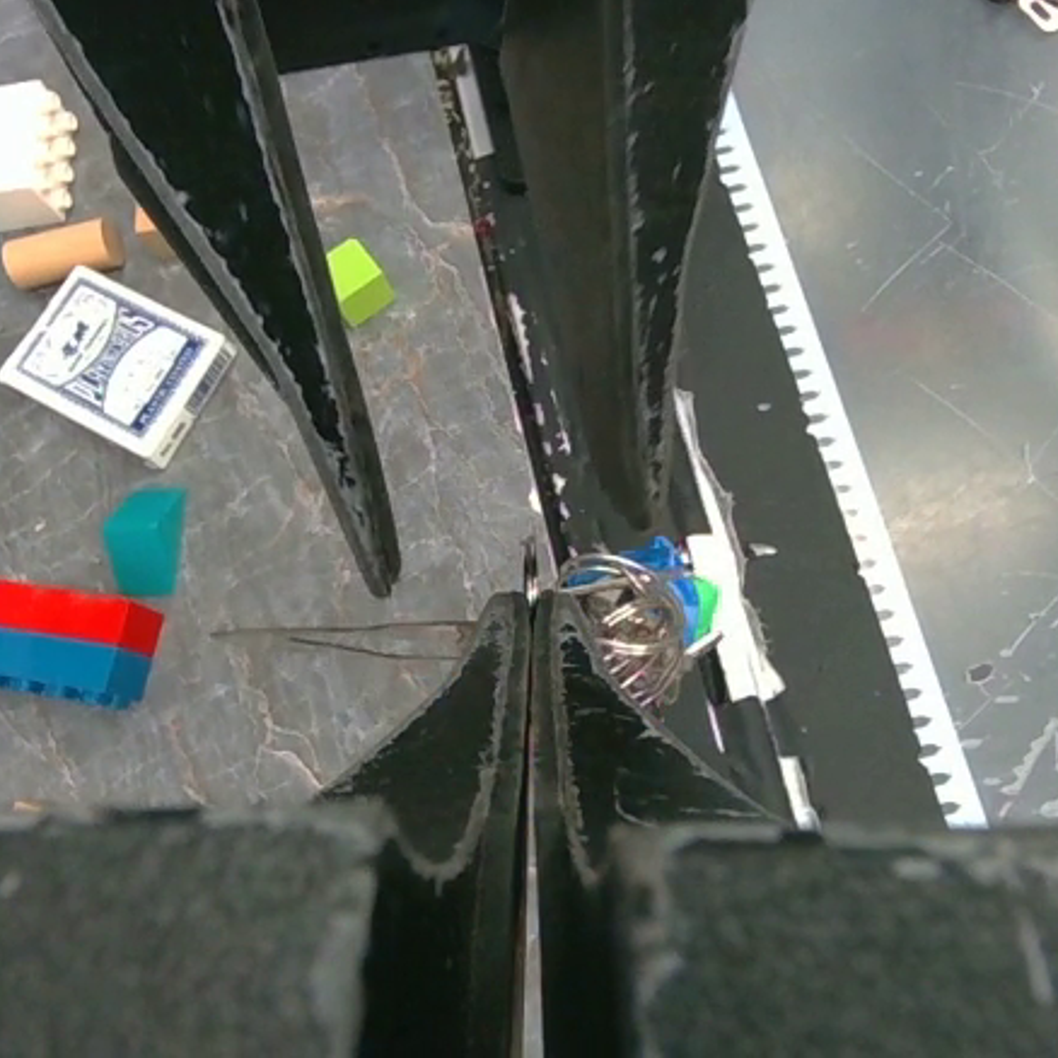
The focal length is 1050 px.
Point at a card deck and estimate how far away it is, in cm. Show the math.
Location: (97, 363)
Endpoints: (82, 429), (150, 301)
Span in pixels = sqrt((150 - 82)^2 + (429 - 301)^2) = 145 px
Real span ≈ 6.6 cm
Depth = focal length * real span / span in pixels = 1050 * 6.6 / 145 = 47.8 cm
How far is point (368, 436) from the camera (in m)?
0.126
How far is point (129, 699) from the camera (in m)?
0.431
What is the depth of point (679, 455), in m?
0.444
